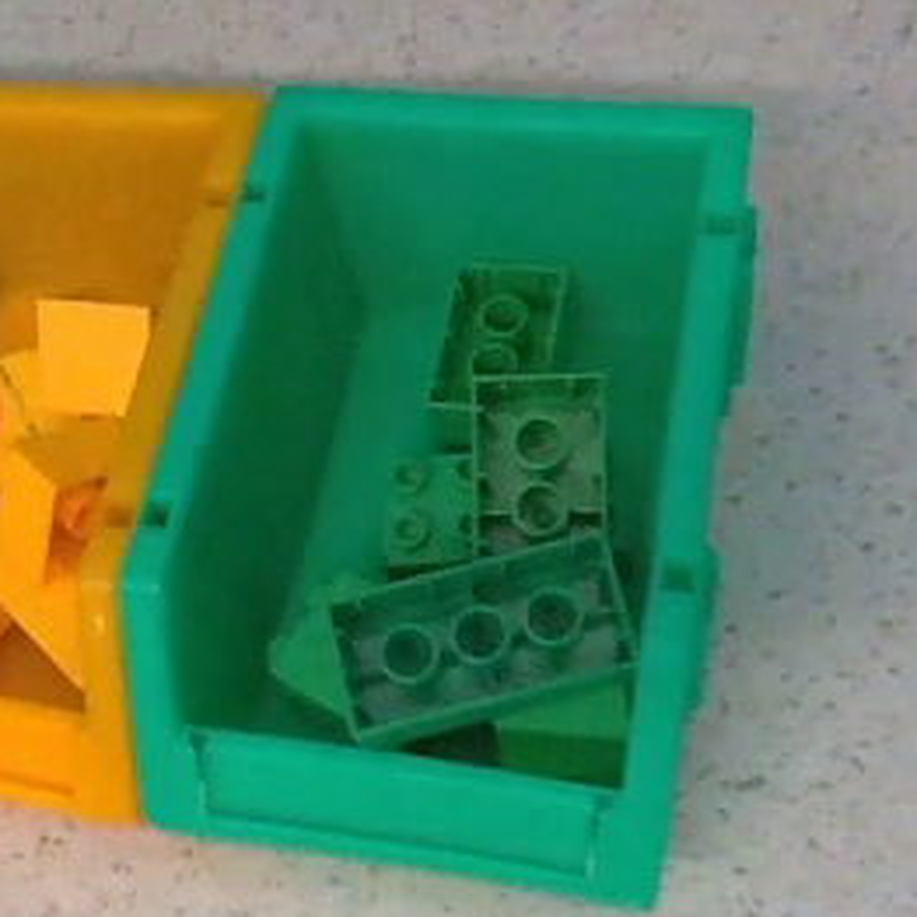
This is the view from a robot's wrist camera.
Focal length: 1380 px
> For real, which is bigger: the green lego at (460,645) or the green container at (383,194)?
the green container
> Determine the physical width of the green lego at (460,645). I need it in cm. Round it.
3cm
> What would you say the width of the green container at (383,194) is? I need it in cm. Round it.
12cm
